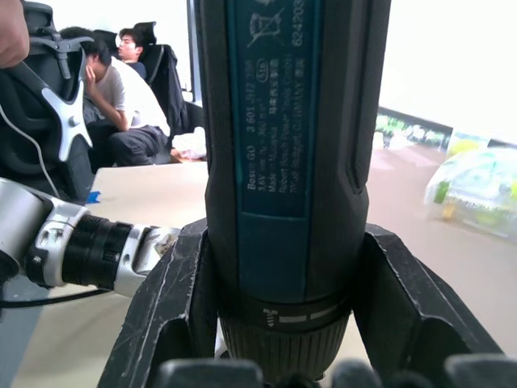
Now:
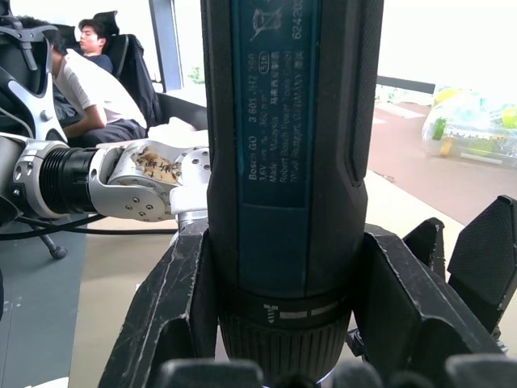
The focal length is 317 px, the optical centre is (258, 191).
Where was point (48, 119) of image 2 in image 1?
[75, 124]
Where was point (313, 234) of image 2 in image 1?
on the gripper
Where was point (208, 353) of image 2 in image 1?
on the gripper
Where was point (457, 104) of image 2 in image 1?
[466, 166]
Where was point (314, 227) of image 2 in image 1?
on the gripper
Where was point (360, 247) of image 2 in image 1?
on the gripper
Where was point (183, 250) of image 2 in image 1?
on the gripper
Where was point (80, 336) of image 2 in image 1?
out of view
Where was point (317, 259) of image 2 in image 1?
on the gripper
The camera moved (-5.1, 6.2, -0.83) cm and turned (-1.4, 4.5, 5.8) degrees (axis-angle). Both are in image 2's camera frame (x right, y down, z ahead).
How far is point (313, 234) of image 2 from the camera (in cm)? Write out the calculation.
Match in image 1: it moves with the camera, so can't triangulate
Estimated depth: about 6.4 cm
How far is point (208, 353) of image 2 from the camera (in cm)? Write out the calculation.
Match in image 1: it moves with the camera, so can't triangulate
Estimated depth: about 6.5 cm
